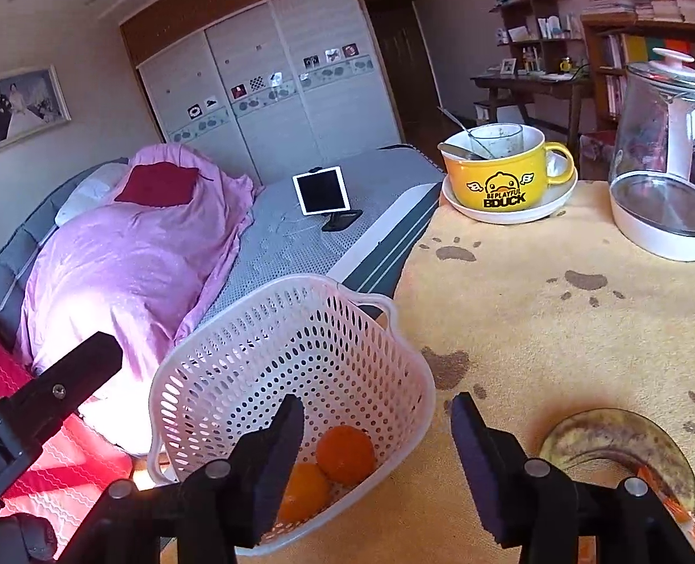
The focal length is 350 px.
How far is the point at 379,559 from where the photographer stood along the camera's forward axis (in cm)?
15.4

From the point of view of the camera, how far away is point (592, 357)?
0.667 ft

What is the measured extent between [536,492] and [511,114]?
3.084 m

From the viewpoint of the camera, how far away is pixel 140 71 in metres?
2.765

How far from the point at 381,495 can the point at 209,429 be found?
0.456 feet

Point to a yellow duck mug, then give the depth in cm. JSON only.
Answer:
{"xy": [506, 176], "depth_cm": 34.3}

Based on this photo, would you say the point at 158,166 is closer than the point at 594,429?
No

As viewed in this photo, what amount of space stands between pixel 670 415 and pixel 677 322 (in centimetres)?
8.9

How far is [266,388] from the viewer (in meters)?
0.271

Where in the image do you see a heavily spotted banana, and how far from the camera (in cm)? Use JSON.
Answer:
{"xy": [616, 448], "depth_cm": 13.6}

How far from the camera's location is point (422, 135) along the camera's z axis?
3.907m

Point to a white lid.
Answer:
(674, 67)

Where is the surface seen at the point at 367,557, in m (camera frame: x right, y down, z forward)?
(0.008, 0.159, 0.157)

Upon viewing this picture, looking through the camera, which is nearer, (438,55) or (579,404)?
(579,404)

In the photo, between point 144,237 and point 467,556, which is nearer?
point 467,556

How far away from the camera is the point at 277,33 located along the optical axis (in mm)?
2754

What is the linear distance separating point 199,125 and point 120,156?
3.255 ft

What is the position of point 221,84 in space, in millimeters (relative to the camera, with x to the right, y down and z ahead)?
(-1310, -2021, 2989)

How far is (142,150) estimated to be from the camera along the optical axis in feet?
6.285

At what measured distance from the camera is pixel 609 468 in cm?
14.3
